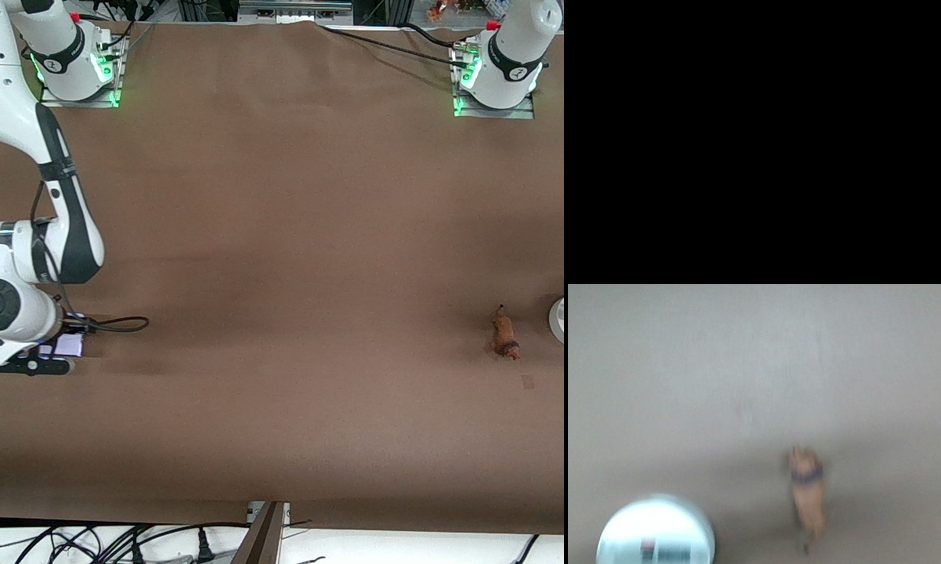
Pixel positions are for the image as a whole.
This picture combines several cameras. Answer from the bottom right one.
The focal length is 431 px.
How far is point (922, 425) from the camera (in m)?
0.49
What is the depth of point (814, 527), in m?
0.47
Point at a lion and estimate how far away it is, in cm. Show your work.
Pixel: (807, 497)
Edges: (793, 499), (824, 497)
Size in pixels = √((824 - 793)² + (499 - 497)²) = 31 px
True size ≈ 3.2 cm
Distance = focal length · true size / size in pixels = 431 · 3.2 / 31 = 44.5 cm
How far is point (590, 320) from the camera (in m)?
0.45
